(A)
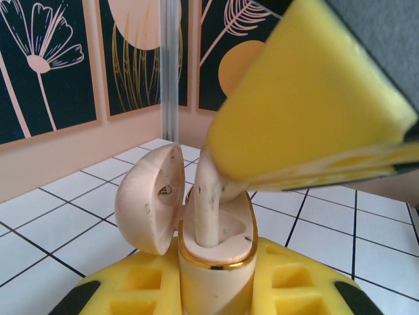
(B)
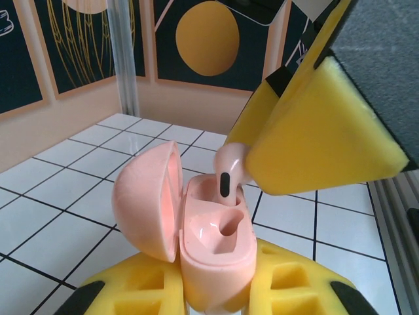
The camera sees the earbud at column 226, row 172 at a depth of 8 cm.
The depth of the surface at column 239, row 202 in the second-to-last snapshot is 9 cm.
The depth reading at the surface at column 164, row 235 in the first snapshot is 7 cm.
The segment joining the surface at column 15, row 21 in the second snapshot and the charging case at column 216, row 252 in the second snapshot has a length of 62 cm.
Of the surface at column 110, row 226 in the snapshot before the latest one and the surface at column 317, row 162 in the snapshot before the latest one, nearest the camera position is the surface at column 317, row 162 in the snapshot before the latest one.
